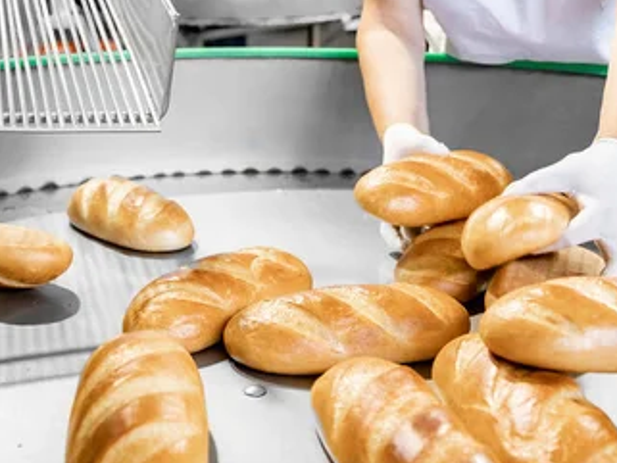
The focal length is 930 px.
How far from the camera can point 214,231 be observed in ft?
4.85

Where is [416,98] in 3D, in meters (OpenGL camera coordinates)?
(0.18, 0.22, -1.58)

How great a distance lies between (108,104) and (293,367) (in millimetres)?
785

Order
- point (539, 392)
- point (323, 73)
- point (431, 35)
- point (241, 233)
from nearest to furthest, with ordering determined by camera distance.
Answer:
point (539, 392), point (241, 233), point (323, 73), point (431, 35)

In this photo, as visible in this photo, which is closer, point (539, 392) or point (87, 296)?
point (539, 392)

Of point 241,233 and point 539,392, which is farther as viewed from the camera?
point 241,233

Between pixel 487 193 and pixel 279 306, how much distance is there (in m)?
0.41

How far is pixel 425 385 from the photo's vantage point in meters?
0.93

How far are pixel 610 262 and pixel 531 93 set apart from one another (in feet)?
1.76

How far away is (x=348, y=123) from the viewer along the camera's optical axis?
1822 millimetres

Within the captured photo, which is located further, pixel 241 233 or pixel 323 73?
pixel 323 73

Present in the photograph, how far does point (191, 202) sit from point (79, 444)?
816mm

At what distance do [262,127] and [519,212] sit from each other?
76 centimetres

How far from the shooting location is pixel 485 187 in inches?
52.2

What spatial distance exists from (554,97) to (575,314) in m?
0.85

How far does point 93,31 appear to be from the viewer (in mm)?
1275

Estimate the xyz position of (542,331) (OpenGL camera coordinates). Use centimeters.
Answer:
(23, -10, -93)

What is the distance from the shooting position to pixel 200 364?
108 cm

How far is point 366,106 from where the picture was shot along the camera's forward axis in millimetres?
1832

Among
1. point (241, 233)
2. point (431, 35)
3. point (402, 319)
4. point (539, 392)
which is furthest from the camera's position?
point (431, 35)

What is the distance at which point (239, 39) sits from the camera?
3233 mm

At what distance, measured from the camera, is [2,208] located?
1.55m

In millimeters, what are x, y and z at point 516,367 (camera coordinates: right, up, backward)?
(208, -138, -954)
